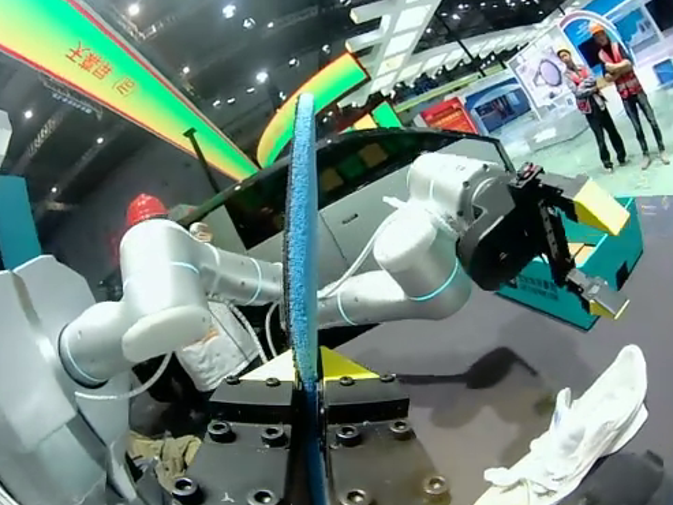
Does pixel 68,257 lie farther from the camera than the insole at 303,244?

yes

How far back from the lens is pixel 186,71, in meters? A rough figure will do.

4.5 meters

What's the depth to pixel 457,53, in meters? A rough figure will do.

6.1 meters

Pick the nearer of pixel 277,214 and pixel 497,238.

pixel 497,238

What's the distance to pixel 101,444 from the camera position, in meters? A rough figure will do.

0.3 meters

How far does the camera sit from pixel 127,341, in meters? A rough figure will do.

0.3 meters

